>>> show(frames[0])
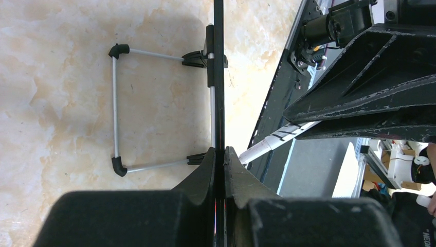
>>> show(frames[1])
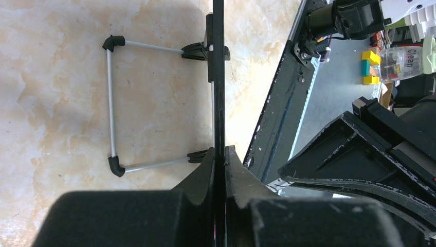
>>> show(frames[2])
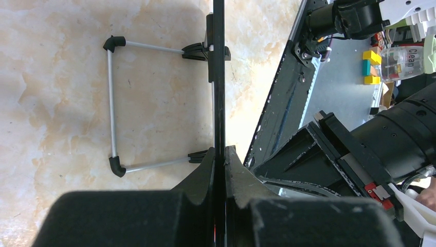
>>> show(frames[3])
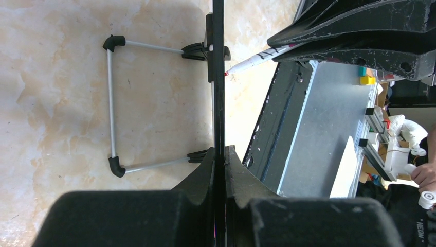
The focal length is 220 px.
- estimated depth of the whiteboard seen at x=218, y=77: 0.114 m.
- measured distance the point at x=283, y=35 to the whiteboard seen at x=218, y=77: 0.125 m.
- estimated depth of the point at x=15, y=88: 0.198 m.
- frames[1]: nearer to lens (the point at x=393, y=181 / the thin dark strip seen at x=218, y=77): The thin dark strip seen at x=218, y=77.
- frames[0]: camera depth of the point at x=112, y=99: 0.265 m.
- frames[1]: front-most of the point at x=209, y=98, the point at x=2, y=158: The point at x=2, y=158.
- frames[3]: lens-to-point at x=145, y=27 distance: 0.272 m.
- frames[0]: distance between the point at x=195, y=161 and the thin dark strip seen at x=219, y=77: 0.223 m.
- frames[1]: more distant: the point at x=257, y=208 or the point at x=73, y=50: The point at x=73, y=50.
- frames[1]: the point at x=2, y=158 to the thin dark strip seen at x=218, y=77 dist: 0.219 m.
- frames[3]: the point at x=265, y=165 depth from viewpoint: 0.436 m.
